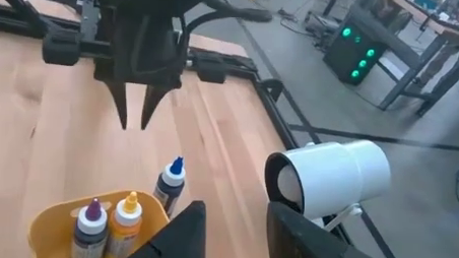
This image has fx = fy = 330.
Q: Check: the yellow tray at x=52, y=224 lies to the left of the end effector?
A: yep
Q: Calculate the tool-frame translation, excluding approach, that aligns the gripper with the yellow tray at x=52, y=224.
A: left by 17.4 cm / down by 12.5 cm
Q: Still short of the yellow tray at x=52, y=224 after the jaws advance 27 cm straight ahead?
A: nope
